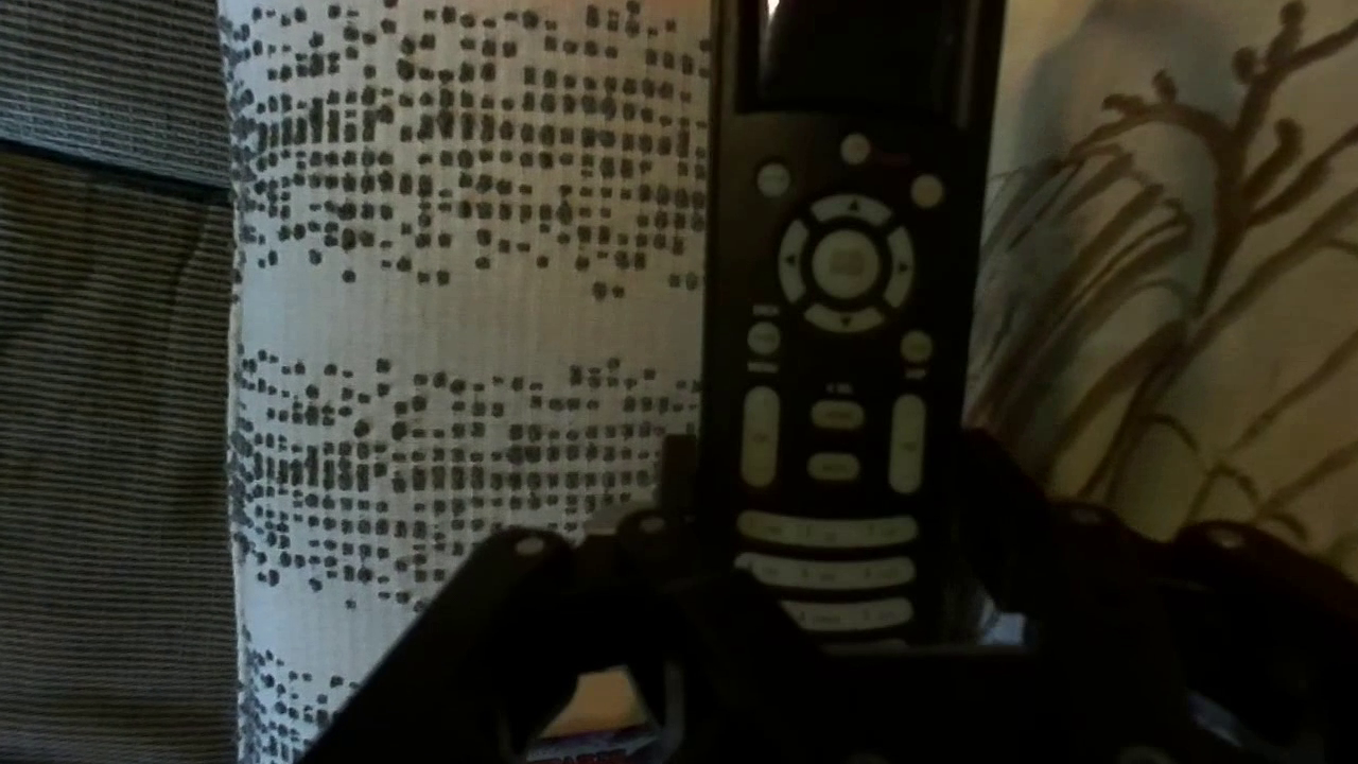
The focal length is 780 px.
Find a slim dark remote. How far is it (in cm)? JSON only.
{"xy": [855, 77], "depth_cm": 12.5}
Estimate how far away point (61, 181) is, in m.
0.41
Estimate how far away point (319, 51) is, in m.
0.26
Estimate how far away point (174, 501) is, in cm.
44.2
